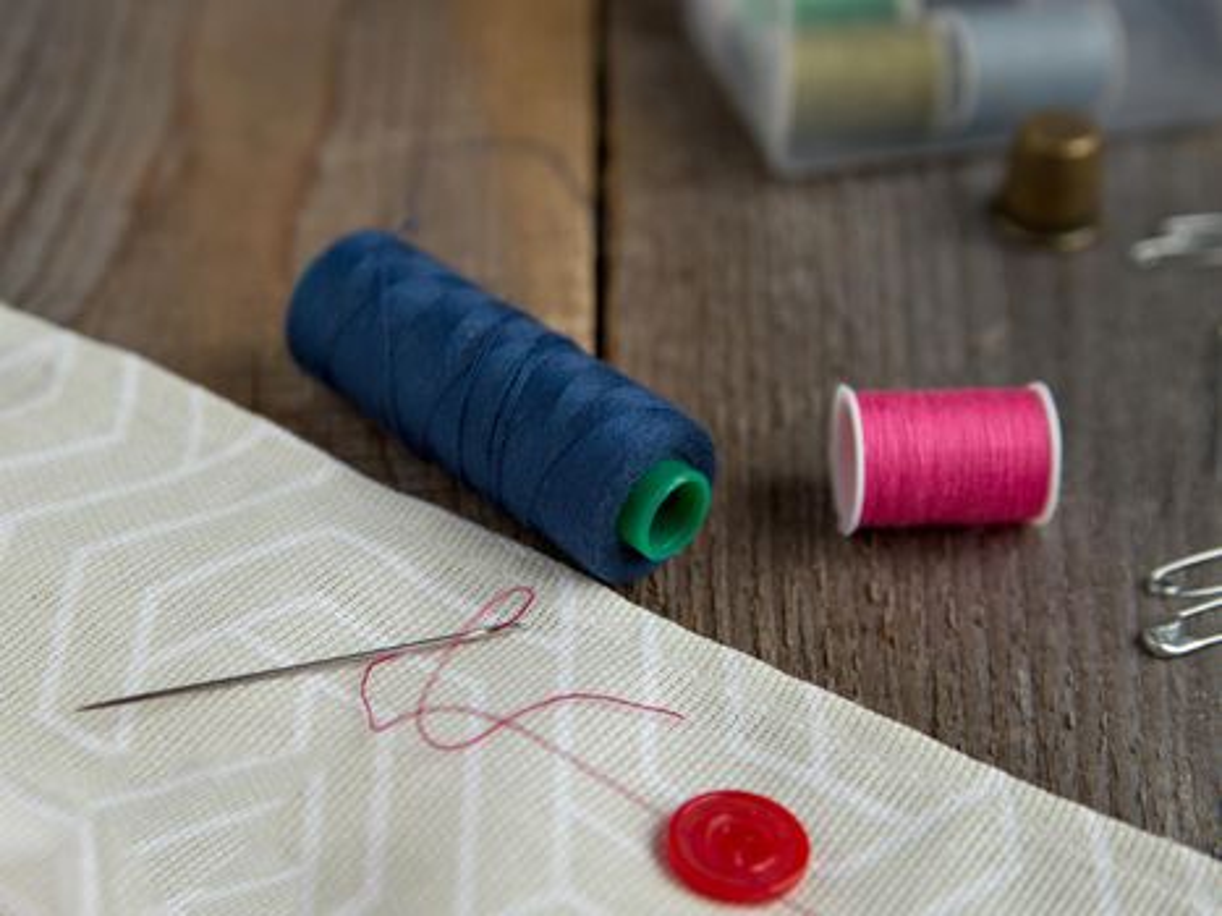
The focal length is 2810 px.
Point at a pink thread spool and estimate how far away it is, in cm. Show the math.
Location: (945, 456)
Edges: (833, 461), (1058, 454)
Span in the image = √((1058 − 833)² + (461 − 454)²) = 225 px
Real span ≈ 2.9 cm
Depth = focal length × real span ÷ span in the image = 2810 × 2.9 ÷ 225 = 36.2 cm
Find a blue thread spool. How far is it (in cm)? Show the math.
Location: (503, 404)
Edges: (304, 273), (697, 529)
Span in the image = √((697 − 304)² + (529 − 273)²) = 469 px
Real span ≈ 6.1 cm
Depth = focal length × real span ÷ span in the image = 2810 × 6.1 ÷ 469 = 36.5 cm
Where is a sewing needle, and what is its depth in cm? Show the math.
Location: (302, 668)
Edges: (77, 710), (516, 626)
Span in the image = √((516 − 77)² + (710 − 626)²) = 447 px
Real span ≈ 5.5 cm
Depth = focal length × real span ÷ span in the image = 2810 × 5.5 ÷ 447 = 34.6 cm
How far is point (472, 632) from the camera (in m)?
0.345
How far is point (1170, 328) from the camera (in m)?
0.411
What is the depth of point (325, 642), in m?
0.344
